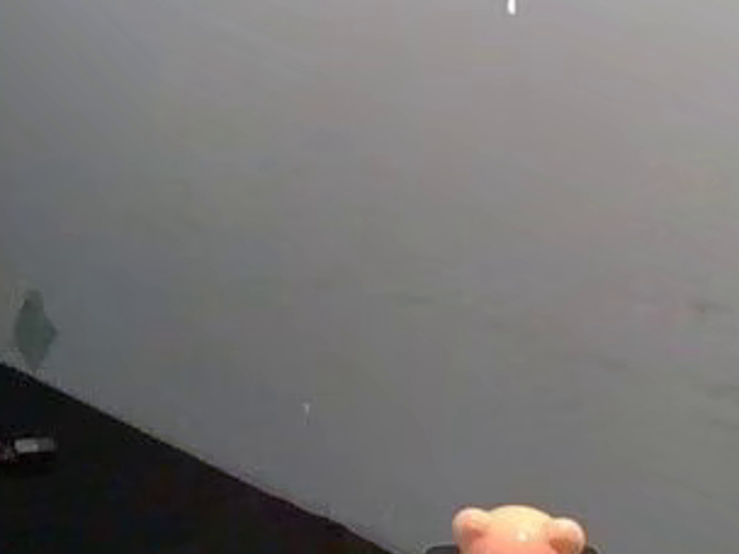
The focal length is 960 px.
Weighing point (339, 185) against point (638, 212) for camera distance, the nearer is point (638, 212).
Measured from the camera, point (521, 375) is 22 inches away.
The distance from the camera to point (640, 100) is 18 inches.
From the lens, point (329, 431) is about 26 inches away.
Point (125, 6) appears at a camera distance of 28 inches.
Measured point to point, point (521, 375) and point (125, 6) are 16 inches apart.
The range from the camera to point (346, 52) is 23 inches.
